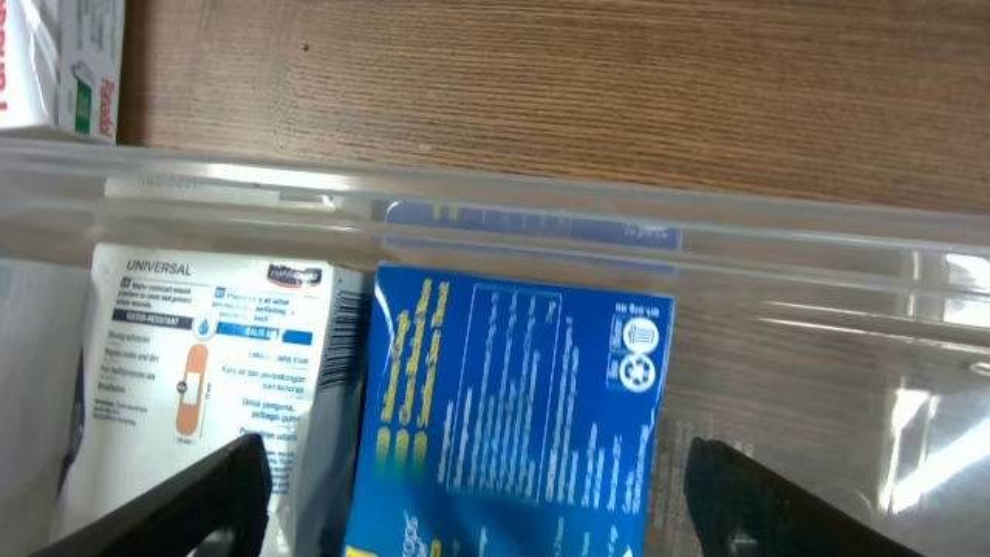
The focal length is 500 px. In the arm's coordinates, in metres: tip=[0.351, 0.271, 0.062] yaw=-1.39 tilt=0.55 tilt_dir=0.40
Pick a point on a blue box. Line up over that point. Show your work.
Blue box: pixel (517, 365)
Spot straight below the gripper: (507, 428)
Offset right in the picture ≈ 0.003 m
Offset up in the picture ≈ 0.016 m
Picture right, in the arm's axes = (cos(yaw), sin(yaw)) = (cos(-1.39), sin(-1.39)) = (0.180, -0.984)
Picture up, in the arm's axes = (-sin(yaw), cos(yaw)) = (0.984, 0.180)
Move = offset right * picture right + offset up * picture up = 0.003 * (0.180, -0.984) + 0.016 * (0.984, 0.180) = (0.016, 0.000) m
Goal = tip + move = (0.351, 0.271) + (0.016, 0.000) = (0.367, 0.271) m
Distance to move = sqrt(0.016^2 + 0.000^2) = 0.016 m
Lined up already (within 0.02 m)? 0.016 < 0.02, so yes
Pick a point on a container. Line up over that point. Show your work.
Container: pixel (829, 370)
Spot straight below the gripper: (507, 428)
Offset right in the picture ≈ 0.095 m
Offset up in the picture ≈ 0.013 m
Picture right, in the arm's axes = (cos(yaw), sin(yaw)) = (cos(-1.39), sin(-1.39)) = (0.180, -0.984)
Picture up, in the arm's axes = (-sin(yaw), cos(yaw)) = (0.984, 0.180)
Move = offset right * picture right + offset up * picture up = 0.095 * (0.180, -0.984) + 0.013 * (0.984, 0.180) = (0.030, -0.091) m
Goal = tip + move = (0.351, 0.271) + (0.030, -0.091) = (0.381, 0.180) m
Distance to move = sqrt(0.030^2 + (-0.091)^2) = 0.096 m
Lined up already (within 0.02 m)? 0.096 >= 0.02, so no
